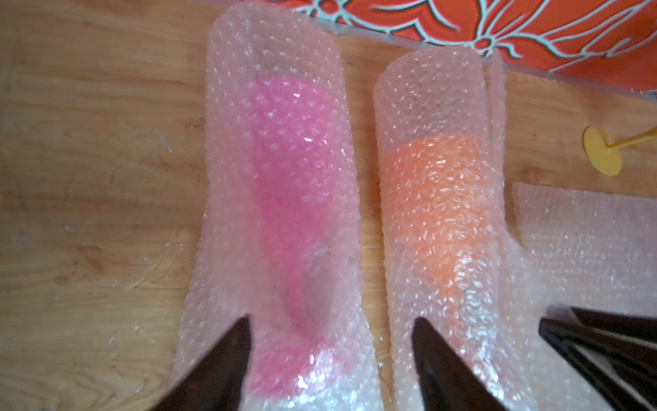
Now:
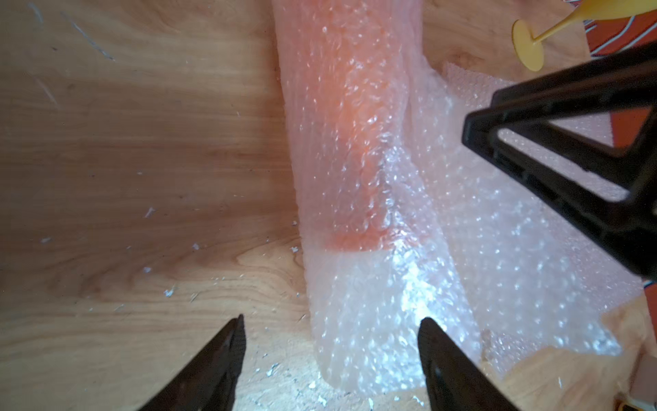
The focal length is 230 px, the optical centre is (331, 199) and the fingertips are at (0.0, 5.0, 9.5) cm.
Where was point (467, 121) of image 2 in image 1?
[542, 323]
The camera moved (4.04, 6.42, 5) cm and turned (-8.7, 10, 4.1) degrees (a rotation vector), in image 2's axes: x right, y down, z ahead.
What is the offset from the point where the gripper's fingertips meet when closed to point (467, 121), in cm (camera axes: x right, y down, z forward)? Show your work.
Same point in image 1: (542, 323)
Lens distortion: small, but non-square pixels can throw off triangulation
Depth by eye ≈ 11.3 cm
Right of the camera ≈ 6.7 cm
Down from the camera ≈ -3.6 cm
Offset = (right, down, depth) − fingertips = (6.7, -3.6, 11.3) − (0.0, 5.0, 9.5) = (6.7, -8.6, 1.8) cm
Between the fingers? no
